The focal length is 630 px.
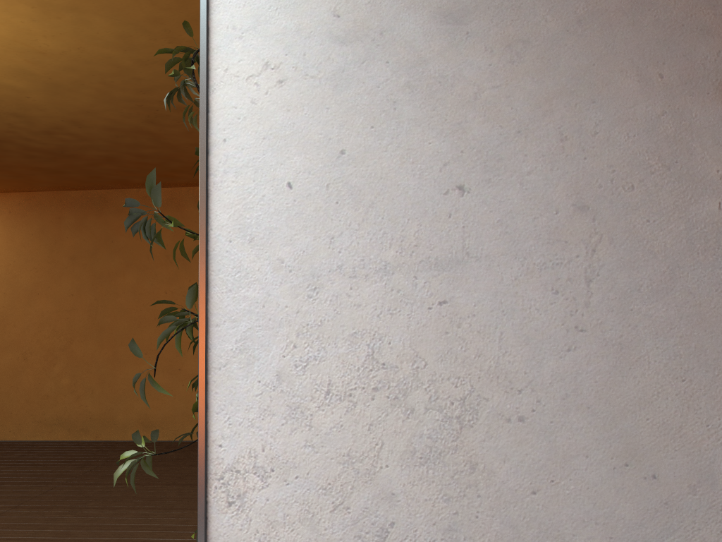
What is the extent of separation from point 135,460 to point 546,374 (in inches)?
43.3

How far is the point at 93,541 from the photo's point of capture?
398cm

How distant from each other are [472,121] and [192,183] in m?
6.22

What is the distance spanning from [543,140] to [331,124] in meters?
0.53

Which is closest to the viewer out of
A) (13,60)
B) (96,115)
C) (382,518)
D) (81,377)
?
(382,518)

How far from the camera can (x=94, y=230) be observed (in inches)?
299

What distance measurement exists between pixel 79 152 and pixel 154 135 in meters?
1.03

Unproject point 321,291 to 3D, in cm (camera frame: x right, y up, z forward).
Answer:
(-10, -5, 156)

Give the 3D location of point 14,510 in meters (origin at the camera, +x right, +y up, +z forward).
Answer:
(-2.58, -1.78, 4.66)

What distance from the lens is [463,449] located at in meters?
1.51

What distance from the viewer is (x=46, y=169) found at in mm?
6536

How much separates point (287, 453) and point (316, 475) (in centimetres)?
9

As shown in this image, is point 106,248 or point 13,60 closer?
point 13,60

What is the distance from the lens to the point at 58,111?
476 centimetres

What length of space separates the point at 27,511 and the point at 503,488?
4410 millimetres

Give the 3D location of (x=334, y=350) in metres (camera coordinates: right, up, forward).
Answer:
(-0.07, -0.20, 1.55)

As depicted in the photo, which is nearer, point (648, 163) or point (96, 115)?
point (648, 163)

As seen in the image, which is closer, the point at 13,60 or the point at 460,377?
the point at 460,377

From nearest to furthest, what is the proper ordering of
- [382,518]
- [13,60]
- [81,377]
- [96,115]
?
1. [382,518]
2. [13,60]
3. [96,115]
4. [81,377]

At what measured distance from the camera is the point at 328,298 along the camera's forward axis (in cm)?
156

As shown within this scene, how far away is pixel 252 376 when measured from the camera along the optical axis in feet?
5.11

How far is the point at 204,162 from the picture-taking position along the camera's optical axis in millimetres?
1597

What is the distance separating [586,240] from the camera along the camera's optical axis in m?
1.52
